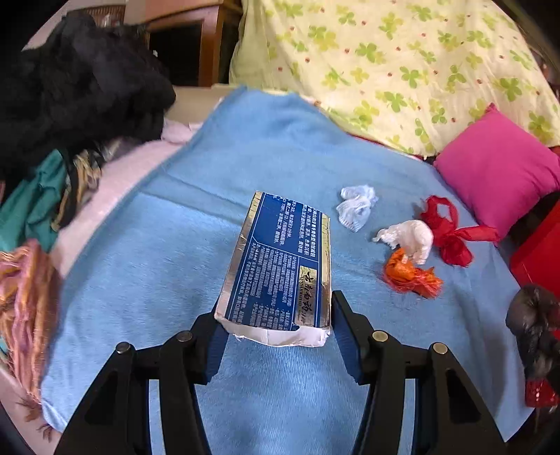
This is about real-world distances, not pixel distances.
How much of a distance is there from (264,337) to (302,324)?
0.019 meters

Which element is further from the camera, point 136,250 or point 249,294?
point 136,250

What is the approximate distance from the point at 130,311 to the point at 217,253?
11.2cm

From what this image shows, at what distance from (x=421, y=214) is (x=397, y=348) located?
1.025 ft

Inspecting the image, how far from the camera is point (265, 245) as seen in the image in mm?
118

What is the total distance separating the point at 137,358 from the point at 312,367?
0.451 feet

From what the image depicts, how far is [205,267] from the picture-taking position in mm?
207

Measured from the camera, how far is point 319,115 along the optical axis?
50.3cm

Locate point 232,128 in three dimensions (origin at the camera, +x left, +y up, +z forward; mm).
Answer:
(106, 257, 439)

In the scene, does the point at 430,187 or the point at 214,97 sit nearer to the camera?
the point at 430,187

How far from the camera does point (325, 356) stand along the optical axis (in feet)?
0.528

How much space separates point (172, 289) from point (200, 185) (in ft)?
0.564

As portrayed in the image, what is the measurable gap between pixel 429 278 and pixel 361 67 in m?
0.847

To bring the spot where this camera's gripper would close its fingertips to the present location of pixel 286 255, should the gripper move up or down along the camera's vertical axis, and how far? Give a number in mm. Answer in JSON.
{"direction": "up", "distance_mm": 26}

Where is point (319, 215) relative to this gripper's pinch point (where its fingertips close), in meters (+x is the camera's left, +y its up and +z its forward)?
(-0.029, 0.053, 0.019)

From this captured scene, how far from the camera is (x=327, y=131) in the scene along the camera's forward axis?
49.8 centimetres

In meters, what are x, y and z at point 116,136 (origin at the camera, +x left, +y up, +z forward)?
(0.371, 0.236, 0.340)

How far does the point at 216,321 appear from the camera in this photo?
0.087 m

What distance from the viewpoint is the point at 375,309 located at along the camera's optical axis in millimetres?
201

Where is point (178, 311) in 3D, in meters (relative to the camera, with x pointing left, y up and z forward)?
(0.092, -0.065, 0.173)

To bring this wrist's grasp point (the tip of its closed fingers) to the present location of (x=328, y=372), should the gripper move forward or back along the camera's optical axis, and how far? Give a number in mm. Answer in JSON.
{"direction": "forward", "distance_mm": 20}

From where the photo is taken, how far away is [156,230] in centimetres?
23.0

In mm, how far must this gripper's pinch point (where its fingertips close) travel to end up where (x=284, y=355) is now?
67

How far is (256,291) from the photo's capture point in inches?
3.90

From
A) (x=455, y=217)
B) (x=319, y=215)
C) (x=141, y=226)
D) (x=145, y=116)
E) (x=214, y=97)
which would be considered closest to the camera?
(x=319, y=215)

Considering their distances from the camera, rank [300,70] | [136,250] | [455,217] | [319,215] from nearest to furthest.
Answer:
[319,215], [136,250], [455,217], [300,70]
